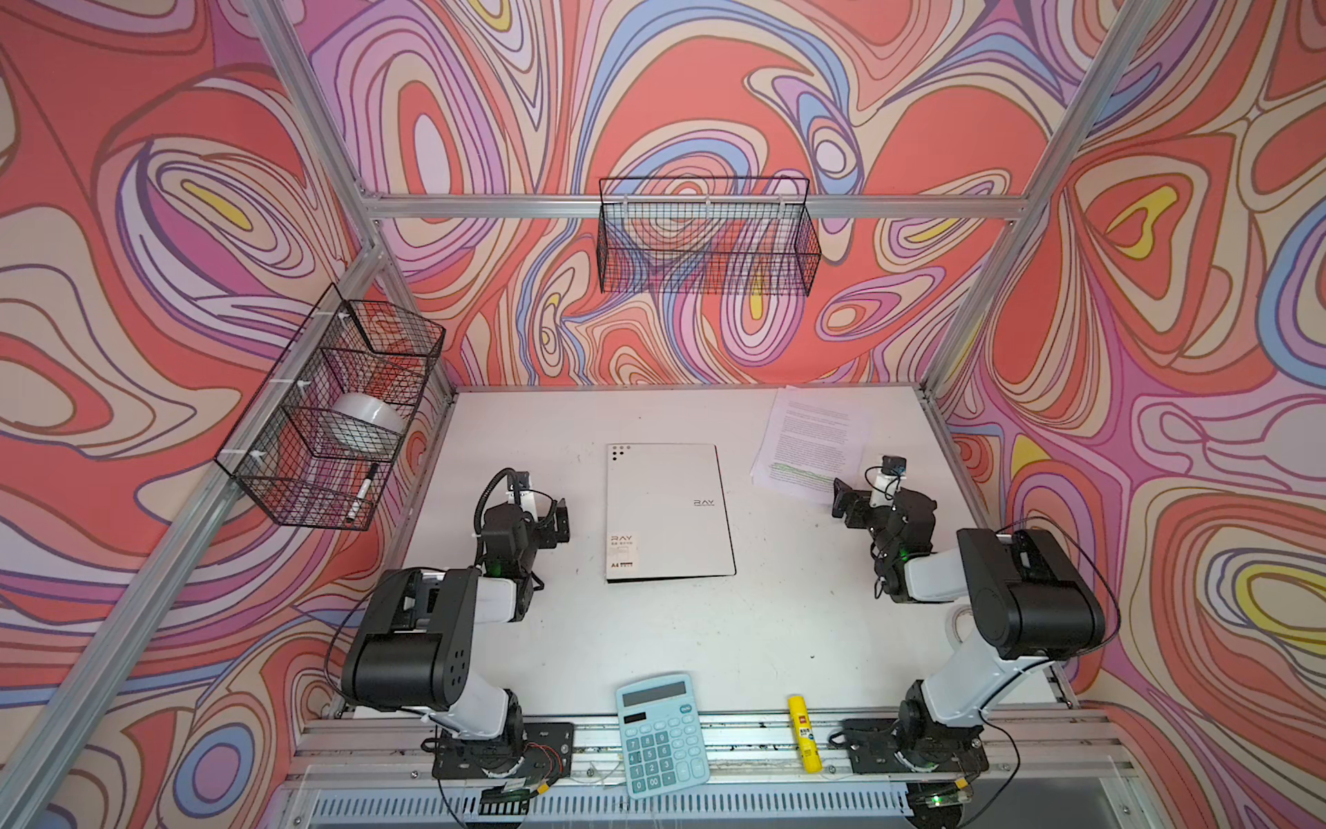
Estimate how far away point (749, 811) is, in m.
0.705
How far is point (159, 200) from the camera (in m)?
0.563
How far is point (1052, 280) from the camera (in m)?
0.867
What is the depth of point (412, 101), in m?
0.810
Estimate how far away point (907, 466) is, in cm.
84.4
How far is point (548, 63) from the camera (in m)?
0.788
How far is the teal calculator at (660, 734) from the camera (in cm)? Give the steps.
Edge pixels: (621, 741), (700, 728)
Real span ~ 11.9 cm
Span in the image = sqrt((700 - 621)**2 + (741 - 728)**2) = 80 px
Focal length ~ 510 px
Distance = focal length * real span / span in the image = 510 * 11.9 / 80 = 75.9 cm
